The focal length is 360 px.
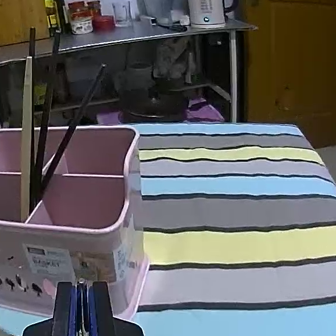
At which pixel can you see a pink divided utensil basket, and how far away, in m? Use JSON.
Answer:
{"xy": [63, 255], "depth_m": 0.243}

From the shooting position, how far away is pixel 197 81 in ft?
5.747

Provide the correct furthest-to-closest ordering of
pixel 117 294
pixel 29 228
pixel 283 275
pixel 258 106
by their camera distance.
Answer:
pixel 258 106 > pixel 283 275 > pixel 117 294 > pixel 29 228

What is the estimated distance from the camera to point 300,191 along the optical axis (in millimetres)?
426

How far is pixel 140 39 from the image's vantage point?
127.5 centimetres

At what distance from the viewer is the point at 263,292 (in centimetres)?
30.2

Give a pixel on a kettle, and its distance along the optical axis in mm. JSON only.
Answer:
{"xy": [209, 0], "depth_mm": 1290}

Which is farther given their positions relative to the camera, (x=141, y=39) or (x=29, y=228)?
(x=141, y=39)

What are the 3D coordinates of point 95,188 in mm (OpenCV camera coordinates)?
(-54, 15, 263)

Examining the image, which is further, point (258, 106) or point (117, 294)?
point (258, 106)

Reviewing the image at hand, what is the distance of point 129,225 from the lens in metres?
0.257

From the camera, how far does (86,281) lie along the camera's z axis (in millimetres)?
255

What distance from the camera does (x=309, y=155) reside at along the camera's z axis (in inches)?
20.65

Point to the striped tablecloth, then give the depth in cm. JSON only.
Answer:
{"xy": [255, 221], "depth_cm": 38.5}

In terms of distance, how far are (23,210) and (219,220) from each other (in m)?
0.219

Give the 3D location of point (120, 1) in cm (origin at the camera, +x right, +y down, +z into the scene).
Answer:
(-18.6, -80.8, 160.4)

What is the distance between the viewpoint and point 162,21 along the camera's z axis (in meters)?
1.508

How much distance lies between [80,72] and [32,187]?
4.754ft

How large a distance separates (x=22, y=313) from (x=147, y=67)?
4.974ft

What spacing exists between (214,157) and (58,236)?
0.325m
